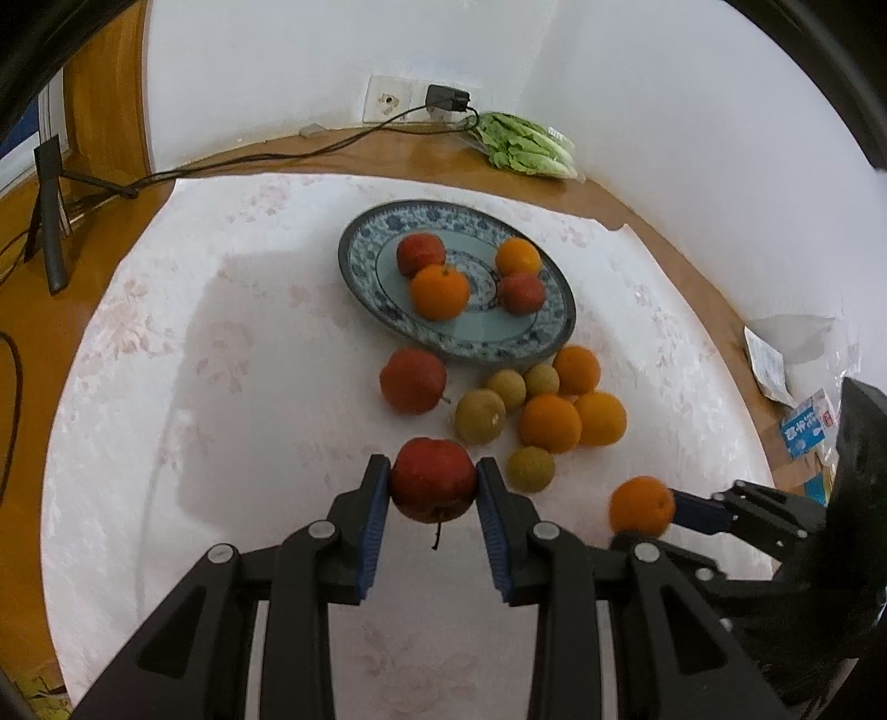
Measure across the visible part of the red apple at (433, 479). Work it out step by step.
Real size: about 2.9 cm
Edge pixels: (428, 523), (438, 440)
Size in the image = sqrt((438 - 428)^2 + (523 - 440)^2) = 84 px
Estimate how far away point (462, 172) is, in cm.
39.1
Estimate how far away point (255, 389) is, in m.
0.159
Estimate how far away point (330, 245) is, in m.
0.233
